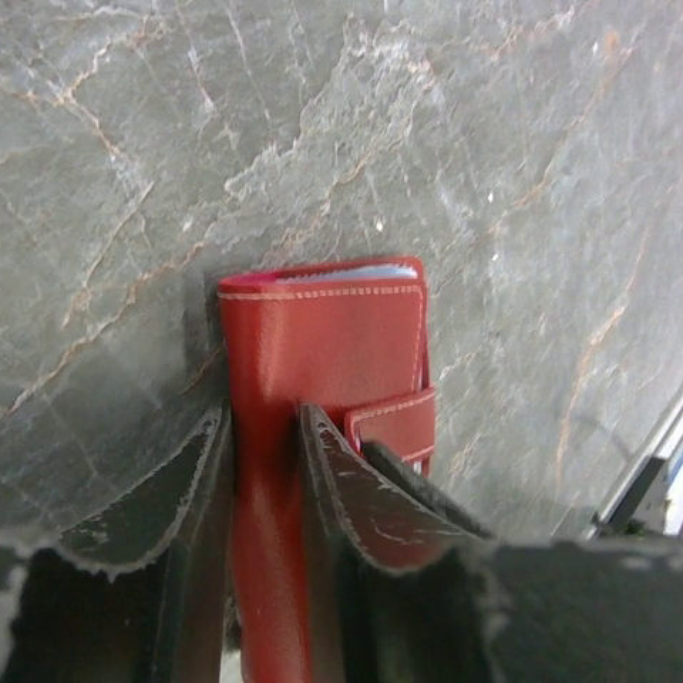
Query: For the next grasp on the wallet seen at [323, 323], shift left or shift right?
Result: Right.
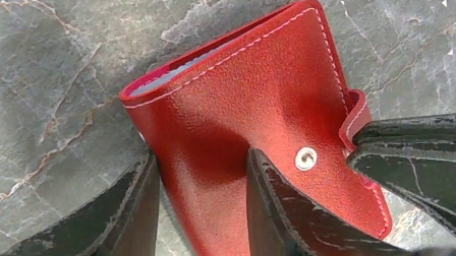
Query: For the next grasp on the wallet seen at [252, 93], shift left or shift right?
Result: Right.
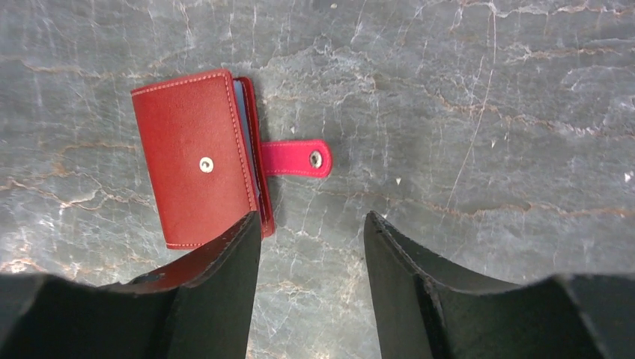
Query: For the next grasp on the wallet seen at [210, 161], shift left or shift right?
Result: Left.
